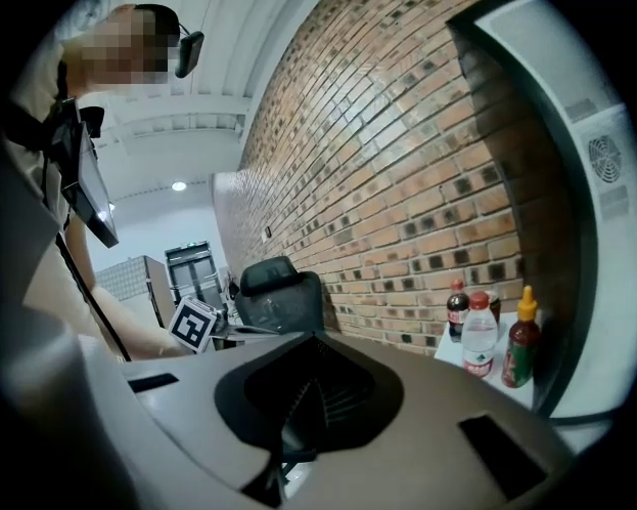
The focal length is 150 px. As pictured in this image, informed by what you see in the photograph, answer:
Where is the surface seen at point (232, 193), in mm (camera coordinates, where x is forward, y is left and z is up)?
(2162, 1358, 983)

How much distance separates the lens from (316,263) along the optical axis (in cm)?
87.7

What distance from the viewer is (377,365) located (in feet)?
0.21

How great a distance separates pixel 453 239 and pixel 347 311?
1.918ft

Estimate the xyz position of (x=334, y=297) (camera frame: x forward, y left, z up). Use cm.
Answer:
(82.1, -8.9, -23.0)

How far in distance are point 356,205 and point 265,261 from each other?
1.836 ft

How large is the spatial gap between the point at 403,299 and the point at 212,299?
577.6 centimetres

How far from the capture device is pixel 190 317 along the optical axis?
7.24 inches

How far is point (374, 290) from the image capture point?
1.986ft

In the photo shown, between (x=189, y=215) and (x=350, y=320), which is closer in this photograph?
(x=350, y=320)

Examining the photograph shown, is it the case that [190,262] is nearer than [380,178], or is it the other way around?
[380,178]

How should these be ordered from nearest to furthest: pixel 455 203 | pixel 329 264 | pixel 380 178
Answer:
pixel 455 203 < pixel 380 178 < pixel 329 264

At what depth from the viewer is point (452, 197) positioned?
1.052 ft

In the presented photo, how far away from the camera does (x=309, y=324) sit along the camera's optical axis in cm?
75.7

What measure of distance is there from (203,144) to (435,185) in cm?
205.5

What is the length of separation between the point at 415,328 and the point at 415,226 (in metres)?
0.37

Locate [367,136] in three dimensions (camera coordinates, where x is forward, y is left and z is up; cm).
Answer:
(44.6, -17.2, 40.7)

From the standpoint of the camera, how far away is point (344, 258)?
2.288 ft

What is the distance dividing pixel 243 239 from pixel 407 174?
2211 millimetres

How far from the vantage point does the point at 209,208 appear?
4.63 metres

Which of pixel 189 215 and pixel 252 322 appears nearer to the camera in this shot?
pixel 252 322

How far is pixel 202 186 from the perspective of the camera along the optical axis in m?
4.52

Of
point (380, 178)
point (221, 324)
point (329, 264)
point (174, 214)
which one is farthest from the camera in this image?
point (174, 214)
